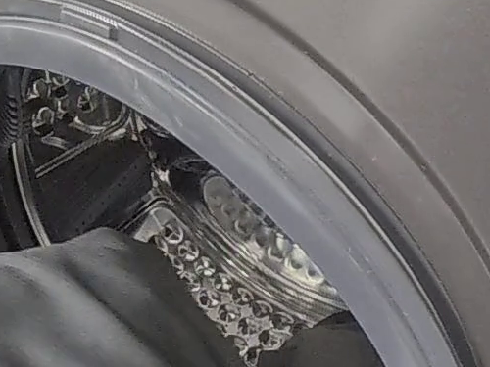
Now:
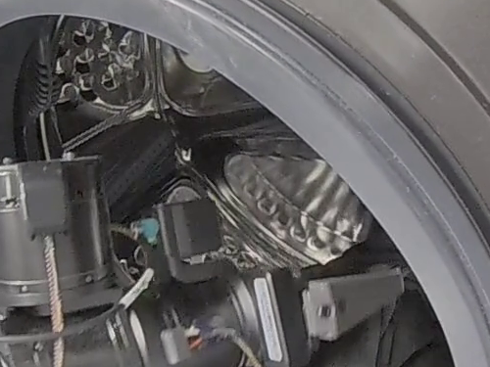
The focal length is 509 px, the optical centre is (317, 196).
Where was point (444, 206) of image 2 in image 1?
[386, 265]
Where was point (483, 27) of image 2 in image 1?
[420, 94]
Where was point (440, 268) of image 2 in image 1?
[384, 322]
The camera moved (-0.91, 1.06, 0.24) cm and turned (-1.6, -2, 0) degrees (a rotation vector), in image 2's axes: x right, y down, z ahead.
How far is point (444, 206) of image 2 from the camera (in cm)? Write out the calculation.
Match in image 1: (386, 265)
Lens distortion: small
With the camera's turn undone = (386, 265) rotated by (1.6, 2, 0) degrees = (404, 251)
Shift in y = 251 - 206 = 45 px
Pixels from centre = 251 - 196 = 55 px
Depth = (focal length * move down - pixels from centre * move ahead) / shift = (509 * 1.06 - 55 * 0.24) / 45 = (539.54 - 13.2) / 45 = 526.34 / 45 = 11.7 cm
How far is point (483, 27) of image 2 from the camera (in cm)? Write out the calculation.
Match in image 1: (420, 94)
Lens distortion: too large to triangulate
Estimated depth: about 9.8 cm
